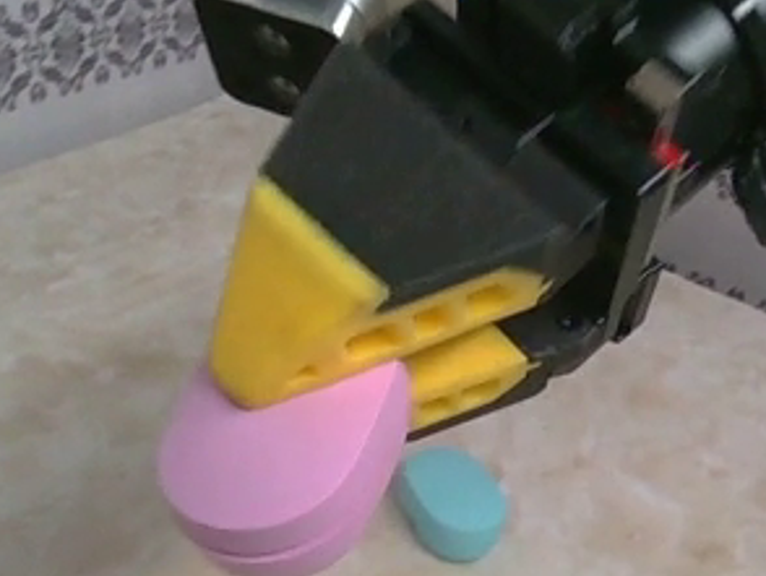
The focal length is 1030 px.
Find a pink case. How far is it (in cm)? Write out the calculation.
Pixel: (287, 473)
Edge pixels: (160, 478), (394, 469)
Span in pixels = sqrt((394 - 160)^2 + (478 - 469)^2) = 234 px
Physical span ≈ 4.4 cm
Depth = focal length * physical span / span in pixels = 1030 * 4.4 / 234 = 19.4 cm
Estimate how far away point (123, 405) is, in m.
0.523
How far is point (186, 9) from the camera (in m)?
0.804
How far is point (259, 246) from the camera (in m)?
0.184
